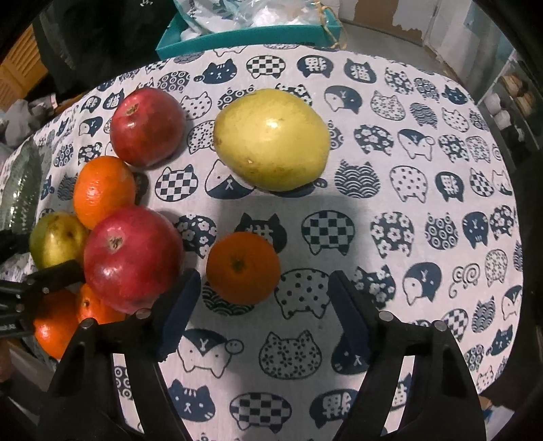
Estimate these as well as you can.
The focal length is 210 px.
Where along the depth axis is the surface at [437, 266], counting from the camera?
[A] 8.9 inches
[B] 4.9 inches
B
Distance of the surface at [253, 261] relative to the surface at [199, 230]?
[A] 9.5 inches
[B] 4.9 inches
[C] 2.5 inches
C
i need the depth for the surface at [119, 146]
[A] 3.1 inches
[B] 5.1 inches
B
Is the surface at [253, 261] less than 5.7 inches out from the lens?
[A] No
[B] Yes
B
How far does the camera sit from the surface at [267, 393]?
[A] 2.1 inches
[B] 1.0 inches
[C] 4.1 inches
C
